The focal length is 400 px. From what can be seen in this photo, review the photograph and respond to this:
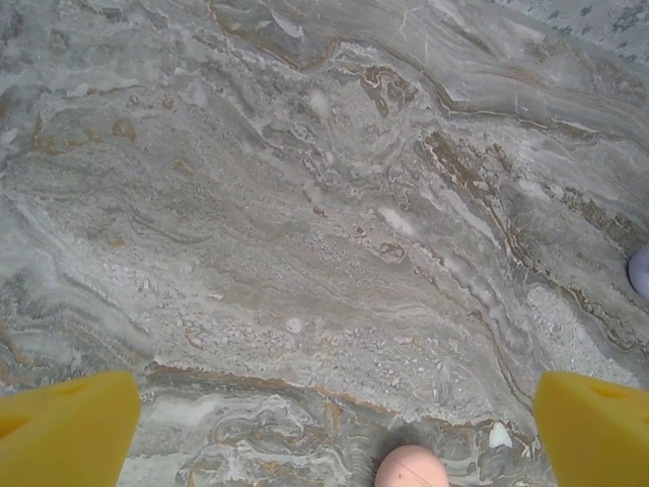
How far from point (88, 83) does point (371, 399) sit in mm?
278

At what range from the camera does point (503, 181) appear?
1.189 feet

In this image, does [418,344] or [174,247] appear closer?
[174,247]

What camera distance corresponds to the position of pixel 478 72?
38.6cm

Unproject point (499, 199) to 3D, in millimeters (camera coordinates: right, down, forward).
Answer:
(152, -40, 355)

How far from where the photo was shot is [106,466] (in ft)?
0.277

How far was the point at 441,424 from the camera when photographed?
0.283 metres

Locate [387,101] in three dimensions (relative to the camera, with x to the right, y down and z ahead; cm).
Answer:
(5.0, -12.1, 33.7)

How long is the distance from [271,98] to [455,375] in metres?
0.249

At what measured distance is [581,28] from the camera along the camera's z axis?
47.5cm

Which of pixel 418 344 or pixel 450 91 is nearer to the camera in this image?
pixel 418 344

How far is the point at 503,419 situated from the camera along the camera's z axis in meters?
0.302

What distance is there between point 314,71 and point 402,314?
0.664 ft

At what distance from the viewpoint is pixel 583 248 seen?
37.9 cm

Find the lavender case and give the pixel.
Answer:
(640, 272)

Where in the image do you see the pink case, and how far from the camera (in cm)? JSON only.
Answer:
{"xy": [411, 469], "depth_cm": 24.6}

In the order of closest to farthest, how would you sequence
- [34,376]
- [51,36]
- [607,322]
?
[34,376], [51,36], [607,322]

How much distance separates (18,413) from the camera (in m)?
0.069

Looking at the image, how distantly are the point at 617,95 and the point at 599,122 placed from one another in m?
0.060
